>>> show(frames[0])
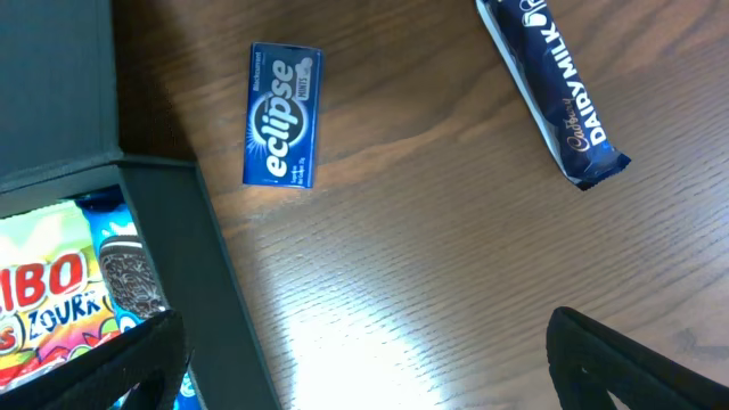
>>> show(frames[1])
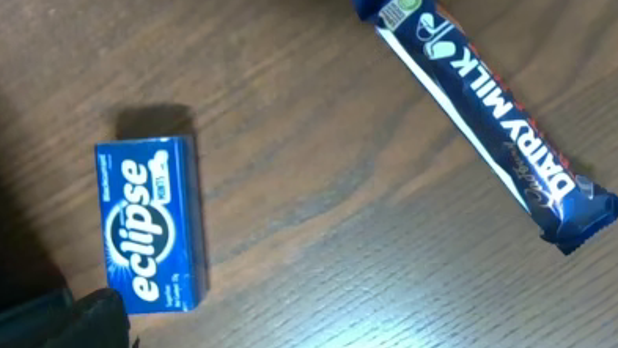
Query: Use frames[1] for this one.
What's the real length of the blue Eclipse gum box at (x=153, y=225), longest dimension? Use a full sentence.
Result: Judging from the image, the blue Eclipse gum box at (x=153, y=225) is about 77 millimeters long.
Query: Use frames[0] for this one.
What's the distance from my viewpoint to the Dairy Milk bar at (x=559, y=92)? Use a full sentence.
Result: Looking through the camera, the Dairy Milk bar at (x=559, y=92) is about 210 millimeters away.
